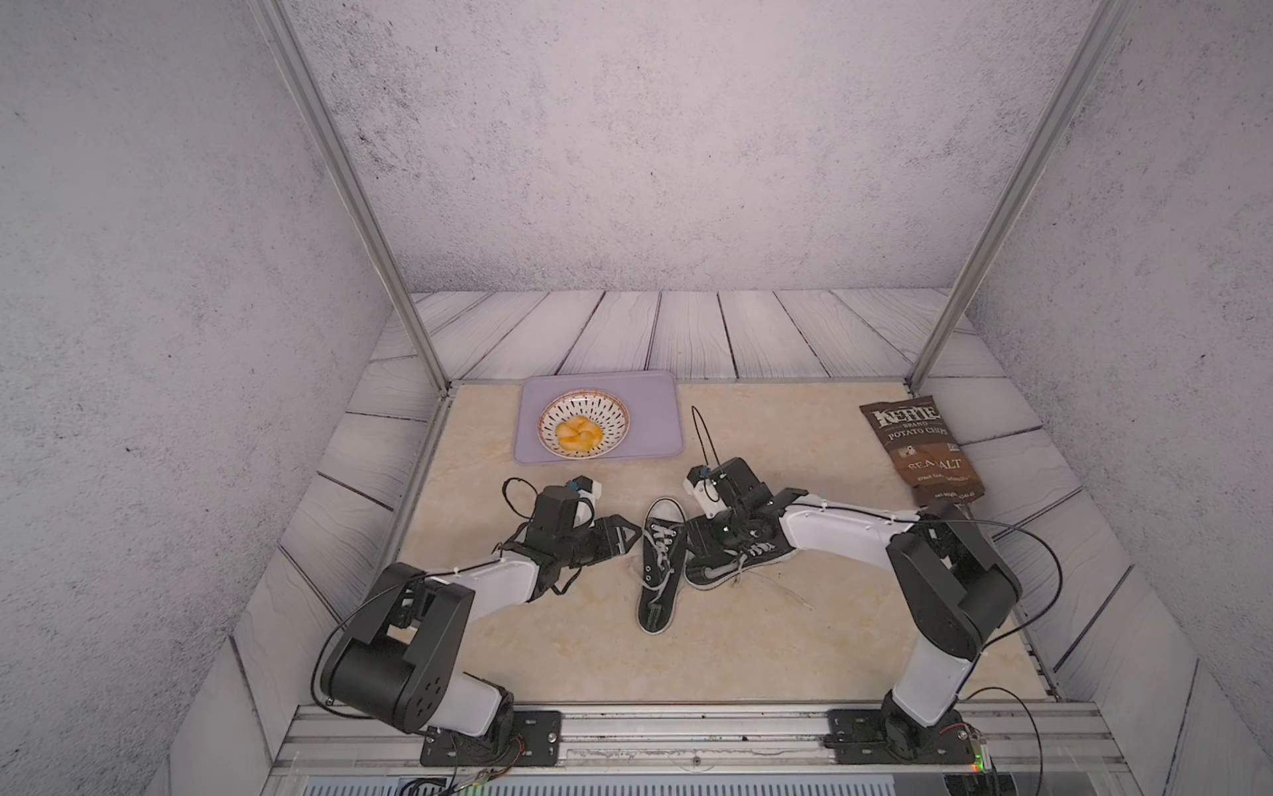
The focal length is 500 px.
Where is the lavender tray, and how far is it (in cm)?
(610, 413), 115.2 cm
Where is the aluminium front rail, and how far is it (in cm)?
(1070, 750), 73.0 cm
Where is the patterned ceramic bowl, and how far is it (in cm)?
(576, 424), 110.6 cm
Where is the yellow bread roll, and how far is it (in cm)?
(576, 434), 108.2 cm
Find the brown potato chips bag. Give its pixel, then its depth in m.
(939, 475), 1.021 m
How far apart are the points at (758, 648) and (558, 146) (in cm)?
91.7
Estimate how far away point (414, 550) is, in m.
0.96
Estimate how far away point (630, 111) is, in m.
0.82
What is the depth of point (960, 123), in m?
0.83
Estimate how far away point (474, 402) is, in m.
1.22
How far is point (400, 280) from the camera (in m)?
1.04
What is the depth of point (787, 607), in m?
0.88
